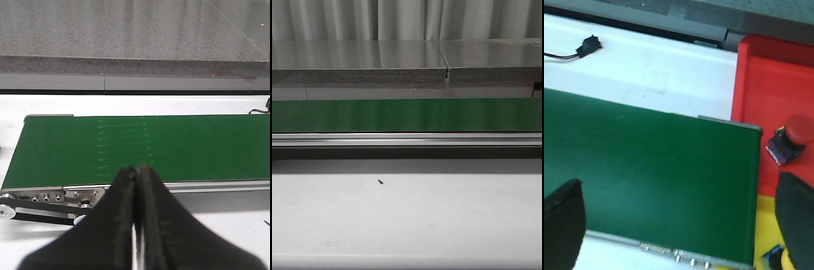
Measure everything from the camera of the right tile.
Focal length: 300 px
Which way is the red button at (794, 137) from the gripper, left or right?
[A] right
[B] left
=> A
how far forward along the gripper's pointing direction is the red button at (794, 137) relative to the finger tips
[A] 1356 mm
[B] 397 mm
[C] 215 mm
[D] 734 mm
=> C
